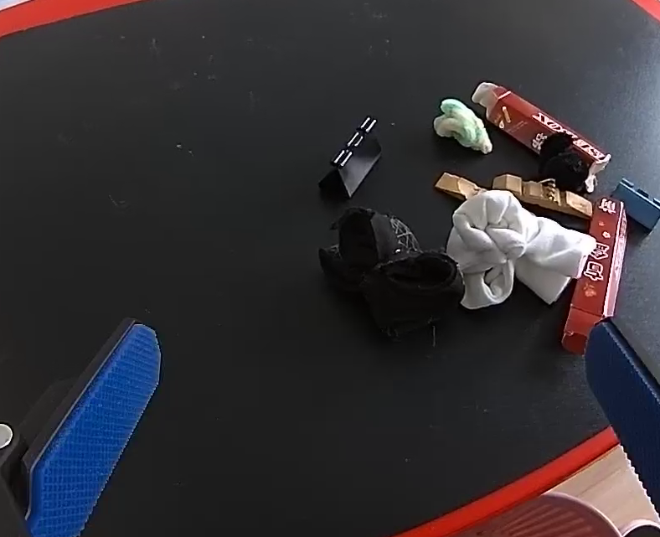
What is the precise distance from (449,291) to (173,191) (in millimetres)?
155

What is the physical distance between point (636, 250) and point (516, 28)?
0.227m

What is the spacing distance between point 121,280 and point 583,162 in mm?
252

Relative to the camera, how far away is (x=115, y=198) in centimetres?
26.4

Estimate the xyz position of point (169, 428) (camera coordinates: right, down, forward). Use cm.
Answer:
(-6.5, 6.7, 19.7)

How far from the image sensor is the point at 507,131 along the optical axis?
292mm

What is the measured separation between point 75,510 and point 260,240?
0.599ft

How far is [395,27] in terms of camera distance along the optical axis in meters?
0.364

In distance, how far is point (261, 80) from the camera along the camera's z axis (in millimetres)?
323

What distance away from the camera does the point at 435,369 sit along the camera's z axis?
0.698 ft

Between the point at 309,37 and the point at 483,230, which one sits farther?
the point at 309,37

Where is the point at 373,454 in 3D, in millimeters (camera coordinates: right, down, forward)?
(16, 73, 193)

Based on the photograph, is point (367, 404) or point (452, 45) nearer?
point (367, 404)

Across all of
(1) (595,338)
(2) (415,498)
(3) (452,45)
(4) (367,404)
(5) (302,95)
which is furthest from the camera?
(3) (452,45)

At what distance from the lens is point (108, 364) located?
0.099 m

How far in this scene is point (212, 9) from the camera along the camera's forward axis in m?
0.379

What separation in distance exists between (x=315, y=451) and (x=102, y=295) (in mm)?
122

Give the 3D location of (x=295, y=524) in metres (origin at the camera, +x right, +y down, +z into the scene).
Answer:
(-0.014, 0.097, 0.177)

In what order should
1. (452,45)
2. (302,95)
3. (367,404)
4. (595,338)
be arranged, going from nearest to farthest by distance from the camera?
1. (595,338)
2. (367,404)
3. (302,95)
4. (452,45)

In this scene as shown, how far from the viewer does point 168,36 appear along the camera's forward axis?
0.356 meters

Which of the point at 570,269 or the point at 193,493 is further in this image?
the point at 570,269

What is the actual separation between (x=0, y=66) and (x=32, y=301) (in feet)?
0.803

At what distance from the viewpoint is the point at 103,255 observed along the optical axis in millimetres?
243
